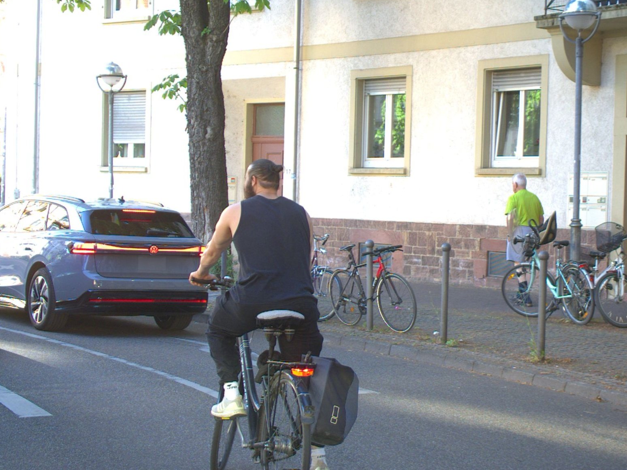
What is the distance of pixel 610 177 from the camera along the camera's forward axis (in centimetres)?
1963

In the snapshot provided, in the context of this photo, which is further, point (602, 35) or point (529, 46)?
point (529, 46)

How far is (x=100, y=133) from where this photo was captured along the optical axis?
1134 inches

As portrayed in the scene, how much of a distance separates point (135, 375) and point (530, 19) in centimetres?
1118

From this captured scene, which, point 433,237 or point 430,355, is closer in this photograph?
point 430,355

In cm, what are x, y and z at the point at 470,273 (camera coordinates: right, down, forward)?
(249, 60, 2199)

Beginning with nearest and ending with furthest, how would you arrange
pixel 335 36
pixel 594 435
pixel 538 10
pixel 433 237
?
pixel 594 435 → pixel 538 10 → pixel 433 237 → pixel 335 36

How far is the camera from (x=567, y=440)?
9180 mm

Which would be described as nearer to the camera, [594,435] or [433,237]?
[594,435]

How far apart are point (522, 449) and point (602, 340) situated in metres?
6.10

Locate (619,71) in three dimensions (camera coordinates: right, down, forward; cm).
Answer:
(433, -229, 1952)

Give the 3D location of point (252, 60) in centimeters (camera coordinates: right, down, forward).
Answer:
(-113, -324, 2601)

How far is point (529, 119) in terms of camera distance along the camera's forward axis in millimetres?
21488

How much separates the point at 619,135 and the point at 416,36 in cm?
475

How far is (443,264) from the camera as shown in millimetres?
22476

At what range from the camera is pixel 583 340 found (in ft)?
48.1

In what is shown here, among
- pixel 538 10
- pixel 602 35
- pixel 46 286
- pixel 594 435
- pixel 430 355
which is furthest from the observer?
pixel 538 10

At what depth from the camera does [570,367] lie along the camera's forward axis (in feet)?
41.6

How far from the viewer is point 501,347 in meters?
14.2

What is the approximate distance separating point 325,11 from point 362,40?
114 cm

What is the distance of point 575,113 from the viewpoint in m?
20.3

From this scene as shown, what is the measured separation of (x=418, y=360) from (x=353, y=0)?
11.5 m

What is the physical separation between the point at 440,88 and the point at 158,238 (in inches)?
336
